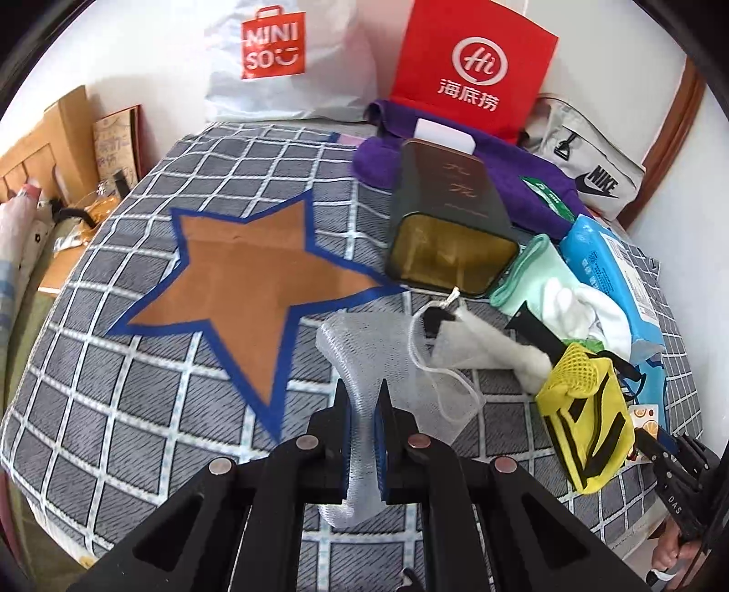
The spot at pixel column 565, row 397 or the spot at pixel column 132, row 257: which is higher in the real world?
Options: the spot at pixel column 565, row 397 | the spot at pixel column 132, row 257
the spot at pixel column 565, row 397
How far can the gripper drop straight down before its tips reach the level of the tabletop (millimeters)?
18 mm
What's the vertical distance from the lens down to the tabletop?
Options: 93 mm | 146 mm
146 mm
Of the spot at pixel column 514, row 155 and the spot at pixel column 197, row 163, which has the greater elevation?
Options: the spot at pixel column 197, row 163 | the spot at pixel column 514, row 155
the spot at pixel column 514, row 155
